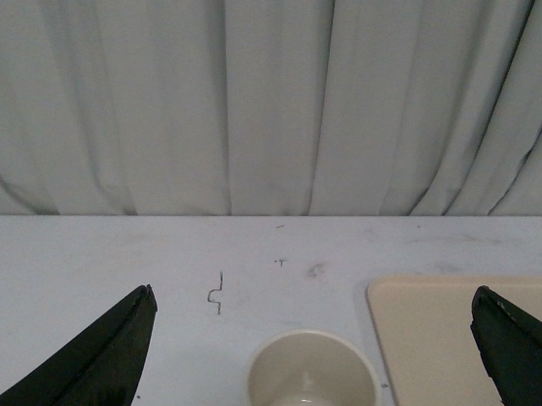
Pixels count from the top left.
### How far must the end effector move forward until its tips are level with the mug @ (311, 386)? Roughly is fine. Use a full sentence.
The remaining forward travel before the fingers are even with the mug @ (311, 386) is 0.14 metres.

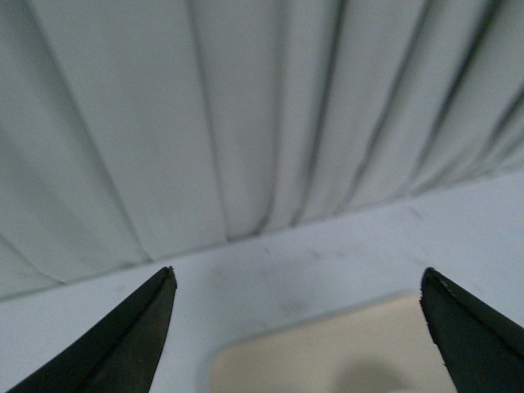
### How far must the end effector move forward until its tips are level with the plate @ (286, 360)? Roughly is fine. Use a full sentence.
The remaining forward travel before the fingers are even with the plate @ (286, 360) is 0.13 metres.

